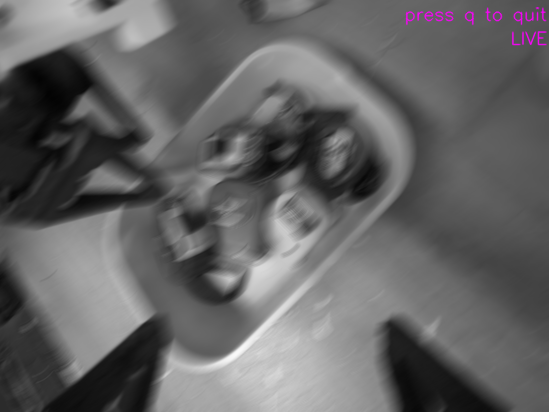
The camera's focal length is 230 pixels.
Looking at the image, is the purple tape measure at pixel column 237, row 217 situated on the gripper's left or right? Left
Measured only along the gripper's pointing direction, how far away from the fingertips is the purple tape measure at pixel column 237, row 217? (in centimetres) About 12.7 centimetres
